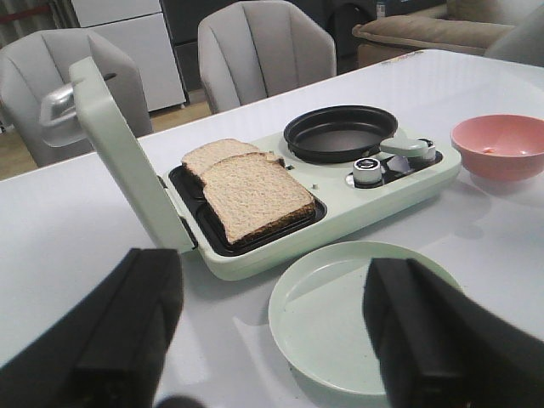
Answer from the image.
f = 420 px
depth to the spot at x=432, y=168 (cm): 50.9
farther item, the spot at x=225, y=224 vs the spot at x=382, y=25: spot at x=382, y=25
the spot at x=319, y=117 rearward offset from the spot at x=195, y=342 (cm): 26.1
